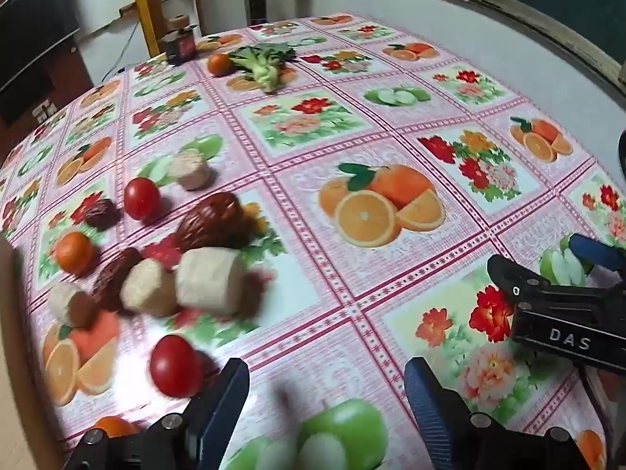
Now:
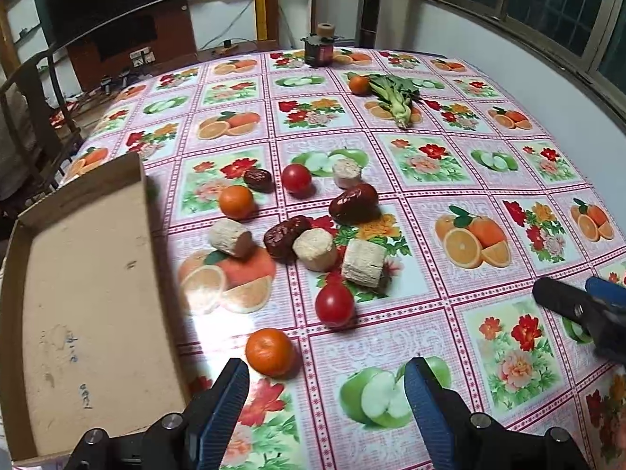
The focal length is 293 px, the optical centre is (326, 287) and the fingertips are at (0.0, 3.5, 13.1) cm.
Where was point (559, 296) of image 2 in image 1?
[504, 272]
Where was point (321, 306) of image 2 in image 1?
[154, 376]
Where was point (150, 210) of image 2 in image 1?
[16, 287]
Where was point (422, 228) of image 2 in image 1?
[299, 208]
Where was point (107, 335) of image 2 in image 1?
[9, 439]
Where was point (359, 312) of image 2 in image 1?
[220, 363]
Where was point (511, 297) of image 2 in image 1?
[456, 269]
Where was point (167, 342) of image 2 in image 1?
[30, 447]
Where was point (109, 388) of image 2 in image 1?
out of view
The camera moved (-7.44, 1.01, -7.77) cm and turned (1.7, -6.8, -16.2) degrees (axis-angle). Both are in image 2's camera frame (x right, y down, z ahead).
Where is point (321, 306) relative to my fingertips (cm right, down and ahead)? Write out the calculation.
Match in image 1: (154, 376)
Lens distortion: too large to triangulate
Depth by eye ≈ 21.0 cm
Right of the camera = (x − centre x) × depth ÷ focal length = (321 − 326) × 21.0 ÷ 293 = -0.4 cm
Down from the camera = (y − centre y) × depth ÷ focal length = (306 − 287) × 21.0 ÷ 293 = 1.4 cm
Offset = (right, down, depth) − fingertips = (-0.4, 1.4, 21.0) − (0.0, 3.5, 13.1) = (-0.4, -2.1, 7.9) cm
If I closed now, would that point be between the fingertips? no
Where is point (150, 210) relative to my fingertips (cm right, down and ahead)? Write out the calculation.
Match in image 1: (16, 287)
Lens distortion: too large to triangulate
Depth by eye ≈ 27.3 cm
Right of the camera ≈ -19.4 cm
Down from the camera ≈ -8.5 cm
Offset = (right, down, depth) − fingertips = (-19.4, -8.5, 27.3) − (0.0, 3.5, 13.1) = (-19.4, -12.0, 14.2) cm
If I closed now, would that point be between the fingertips? no
